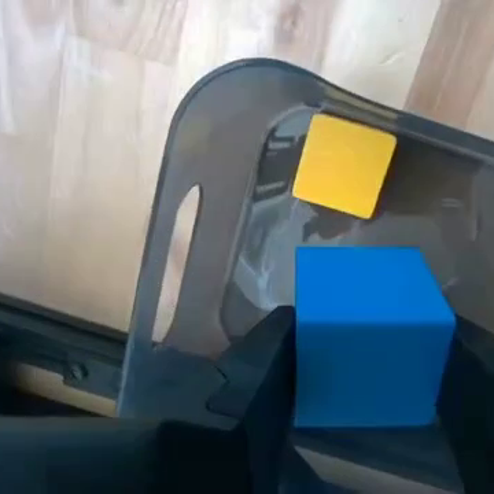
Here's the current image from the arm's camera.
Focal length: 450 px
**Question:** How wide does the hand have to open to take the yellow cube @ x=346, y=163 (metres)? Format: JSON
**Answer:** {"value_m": 0.030}

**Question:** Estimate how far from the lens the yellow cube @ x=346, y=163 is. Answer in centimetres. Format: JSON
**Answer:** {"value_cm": 15.5}

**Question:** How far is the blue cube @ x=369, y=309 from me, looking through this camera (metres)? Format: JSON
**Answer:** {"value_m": 0.090}

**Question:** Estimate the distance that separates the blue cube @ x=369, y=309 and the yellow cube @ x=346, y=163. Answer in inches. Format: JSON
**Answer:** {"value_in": 3.0}

